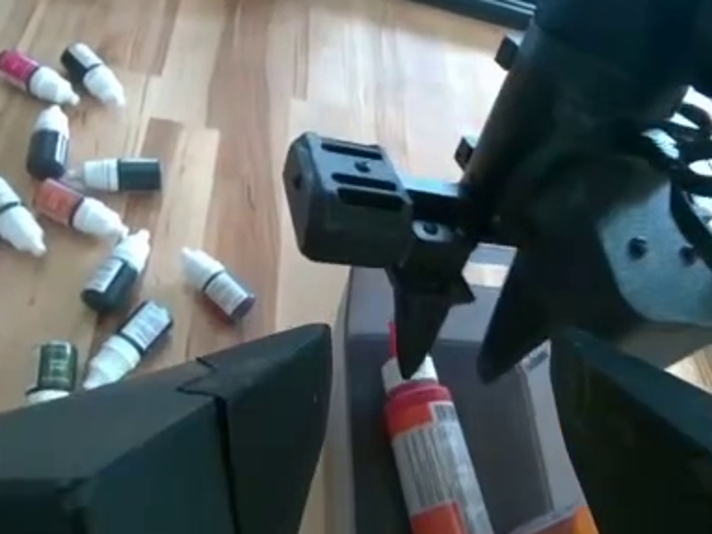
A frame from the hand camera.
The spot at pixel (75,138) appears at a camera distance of 0.362 m.
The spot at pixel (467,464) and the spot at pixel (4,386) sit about 0.210 m from each other.
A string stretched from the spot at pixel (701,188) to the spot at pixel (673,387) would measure 0.120 m.
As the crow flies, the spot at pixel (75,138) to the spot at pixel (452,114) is 0.275 m.
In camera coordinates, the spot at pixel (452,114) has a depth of 0.479 m.
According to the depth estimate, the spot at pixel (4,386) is 0.277 m from the camera.
